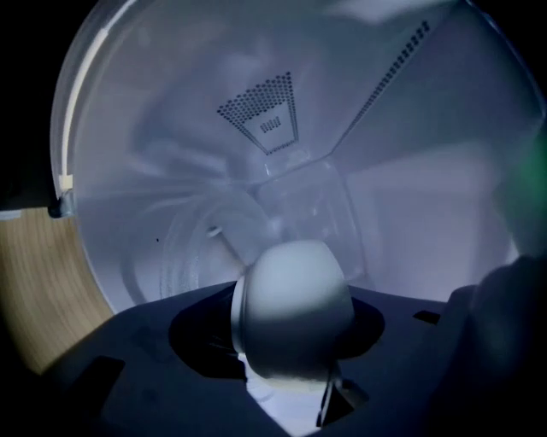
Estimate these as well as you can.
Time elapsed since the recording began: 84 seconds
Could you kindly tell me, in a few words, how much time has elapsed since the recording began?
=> 84 seconds
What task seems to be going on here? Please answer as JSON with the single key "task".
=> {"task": "putting a white bowl into a microwave"}
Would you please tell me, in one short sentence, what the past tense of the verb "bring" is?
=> The past tense of "bring" is "brought".
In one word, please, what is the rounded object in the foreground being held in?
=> Gripper
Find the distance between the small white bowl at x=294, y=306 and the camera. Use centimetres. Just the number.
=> 6.4
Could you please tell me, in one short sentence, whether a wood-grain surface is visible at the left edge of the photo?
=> Yes, a wood-grain surface is visible at the left edge.
